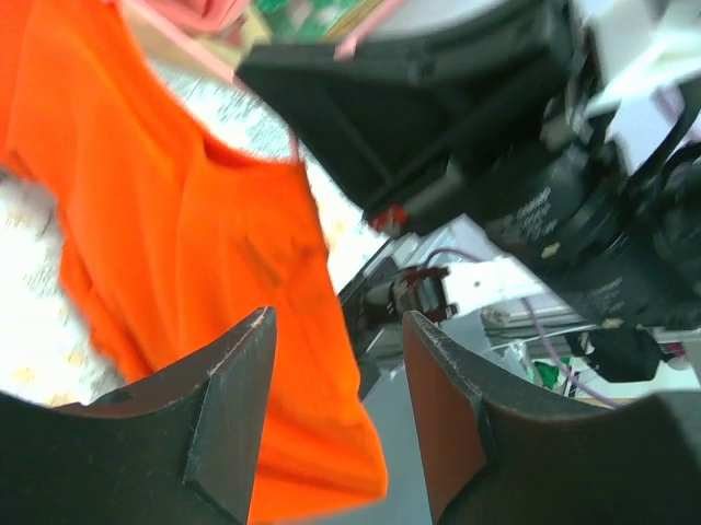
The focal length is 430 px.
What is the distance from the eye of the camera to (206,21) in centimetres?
41.1

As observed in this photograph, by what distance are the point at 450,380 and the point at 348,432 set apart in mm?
160

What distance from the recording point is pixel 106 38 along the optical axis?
24.8cm

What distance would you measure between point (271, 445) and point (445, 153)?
187 millimetres

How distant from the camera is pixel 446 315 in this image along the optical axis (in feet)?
1.656

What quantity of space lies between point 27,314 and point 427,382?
37.8 centimetres

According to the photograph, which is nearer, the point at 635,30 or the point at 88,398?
the point at 635,30

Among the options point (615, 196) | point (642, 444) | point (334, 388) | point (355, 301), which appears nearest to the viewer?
point (642, 444)

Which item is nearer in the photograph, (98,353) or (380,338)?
(98,353)

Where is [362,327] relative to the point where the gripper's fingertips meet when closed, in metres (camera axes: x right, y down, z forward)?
(0.030, 0.068, 0.458)

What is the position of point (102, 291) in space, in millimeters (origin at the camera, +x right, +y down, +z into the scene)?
(-193, 20, 343)

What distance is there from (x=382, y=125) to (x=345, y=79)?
0.87 inches

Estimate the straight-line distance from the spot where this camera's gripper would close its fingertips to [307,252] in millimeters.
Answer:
64

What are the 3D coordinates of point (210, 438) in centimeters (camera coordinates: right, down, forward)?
(-2.4, 3.1, 7.7)

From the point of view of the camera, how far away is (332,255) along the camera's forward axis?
0.611m

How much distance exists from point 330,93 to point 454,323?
667 millimetres

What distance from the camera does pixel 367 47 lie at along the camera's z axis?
0.166m

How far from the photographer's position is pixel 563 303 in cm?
20.9

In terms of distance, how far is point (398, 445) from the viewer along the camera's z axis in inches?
24.30

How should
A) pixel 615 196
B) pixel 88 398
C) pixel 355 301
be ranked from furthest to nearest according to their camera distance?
pixel 355 301 → pixel 88 398 → pixel 615 196

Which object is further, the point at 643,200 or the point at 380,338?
the point at 380,338

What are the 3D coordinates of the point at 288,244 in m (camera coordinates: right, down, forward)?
(-0.025, -0.011, 0.206)

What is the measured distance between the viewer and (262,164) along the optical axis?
8.12 inches

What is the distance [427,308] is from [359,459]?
294mm

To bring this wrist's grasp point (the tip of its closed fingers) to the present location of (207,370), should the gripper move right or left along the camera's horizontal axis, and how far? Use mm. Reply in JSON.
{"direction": "left", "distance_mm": 27}

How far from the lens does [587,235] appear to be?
16.9 cm

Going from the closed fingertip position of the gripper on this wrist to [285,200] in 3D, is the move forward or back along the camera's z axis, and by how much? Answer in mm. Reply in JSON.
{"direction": "forward", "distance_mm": 55}
